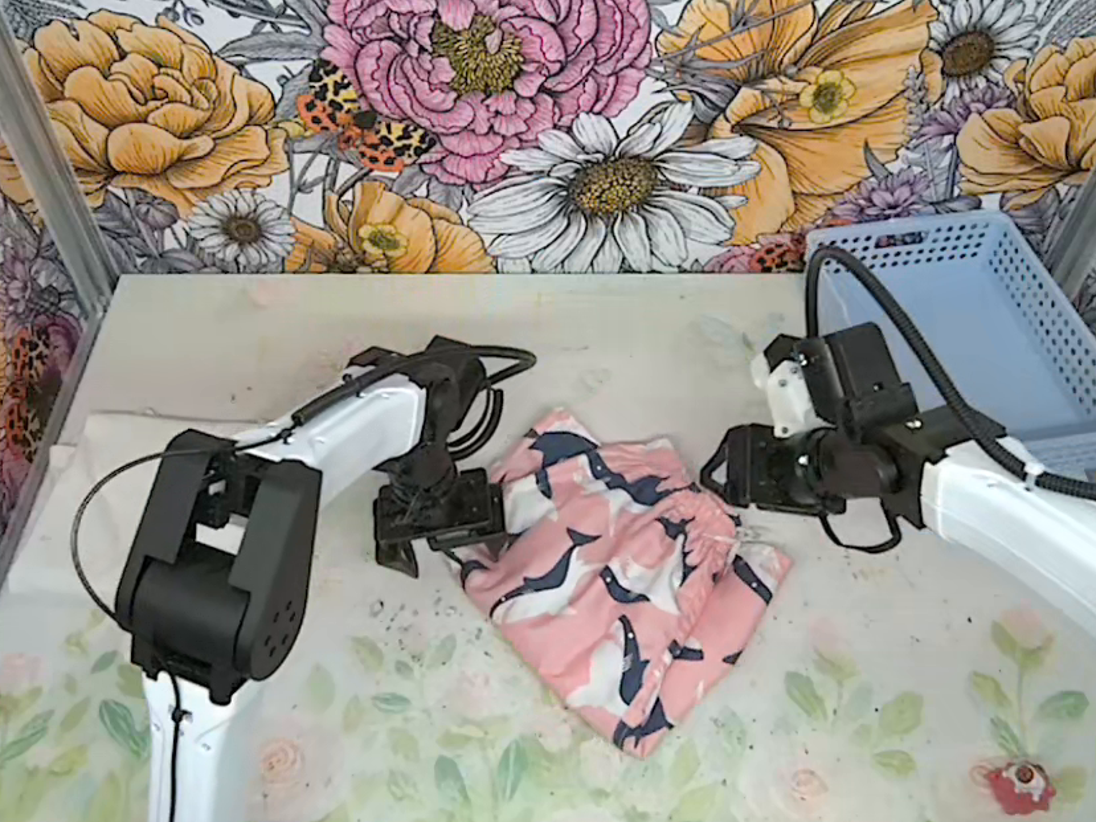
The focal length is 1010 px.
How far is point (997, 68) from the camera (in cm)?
105.6
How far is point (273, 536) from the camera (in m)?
0.565
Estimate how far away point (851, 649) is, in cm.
93.6
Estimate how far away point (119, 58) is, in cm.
103.8
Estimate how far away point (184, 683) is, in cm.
58.0
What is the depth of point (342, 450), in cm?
64.8
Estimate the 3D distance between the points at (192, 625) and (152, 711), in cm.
7.3
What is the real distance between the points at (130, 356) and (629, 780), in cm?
73.7
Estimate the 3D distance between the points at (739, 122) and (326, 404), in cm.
64.1
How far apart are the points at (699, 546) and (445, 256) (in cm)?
50.8
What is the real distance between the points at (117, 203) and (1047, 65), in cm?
104.8
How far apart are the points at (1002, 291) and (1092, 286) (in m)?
0.116
